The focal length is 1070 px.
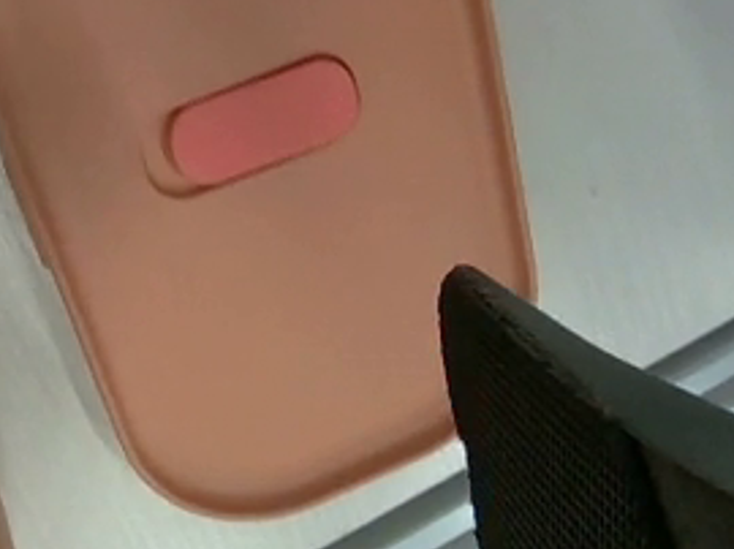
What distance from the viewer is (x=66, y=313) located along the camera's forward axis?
0.22 metres

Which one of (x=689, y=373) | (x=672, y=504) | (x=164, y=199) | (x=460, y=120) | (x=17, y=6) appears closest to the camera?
(x=672, y=504)

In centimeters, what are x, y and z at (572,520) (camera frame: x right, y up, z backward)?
(1.8, -2.2, -10.5)

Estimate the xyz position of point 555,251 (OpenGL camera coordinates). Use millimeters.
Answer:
(45, 6, -272)

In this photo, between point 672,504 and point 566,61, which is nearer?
point 672,504

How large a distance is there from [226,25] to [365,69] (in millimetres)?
33

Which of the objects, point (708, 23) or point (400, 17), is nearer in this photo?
point (400, 17)

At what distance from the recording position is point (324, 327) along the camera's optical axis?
0.825 ft

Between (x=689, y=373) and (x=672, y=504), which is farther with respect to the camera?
(x=689, y=373)

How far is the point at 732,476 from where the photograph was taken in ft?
0.29

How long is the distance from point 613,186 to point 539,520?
168mm

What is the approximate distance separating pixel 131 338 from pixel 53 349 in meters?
0.02

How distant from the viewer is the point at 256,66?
0.702ft

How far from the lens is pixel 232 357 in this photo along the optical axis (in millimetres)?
242

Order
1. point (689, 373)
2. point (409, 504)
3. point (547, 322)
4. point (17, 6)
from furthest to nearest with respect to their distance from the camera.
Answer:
point (689, 373) > point (409, 504) > point (17, 6) > point (547, 322)

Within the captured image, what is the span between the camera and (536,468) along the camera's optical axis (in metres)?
0.12

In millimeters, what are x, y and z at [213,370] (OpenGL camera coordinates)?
(-35, -22, -241)

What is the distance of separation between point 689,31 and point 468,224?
0.07 metres

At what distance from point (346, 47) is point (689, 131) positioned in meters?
0.10

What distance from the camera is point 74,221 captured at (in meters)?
0.21

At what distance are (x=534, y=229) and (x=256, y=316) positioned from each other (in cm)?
7.2

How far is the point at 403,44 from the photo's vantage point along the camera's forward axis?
226 millimetres

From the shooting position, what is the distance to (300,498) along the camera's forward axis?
0.26 metres
